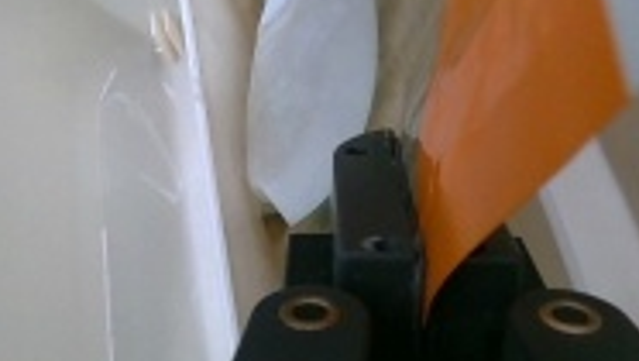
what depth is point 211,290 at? Around 7.7 inches.
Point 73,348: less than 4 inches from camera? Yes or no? No.
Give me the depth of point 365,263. Around 3.0 inches.
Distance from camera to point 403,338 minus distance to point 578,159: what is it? Around -4.5 inches.
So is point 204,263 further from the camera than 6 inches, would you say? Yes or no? Yes.
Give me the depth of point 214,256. Around 7.8 inches.
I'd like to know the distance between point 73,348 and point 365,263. Around 5.1 inches.
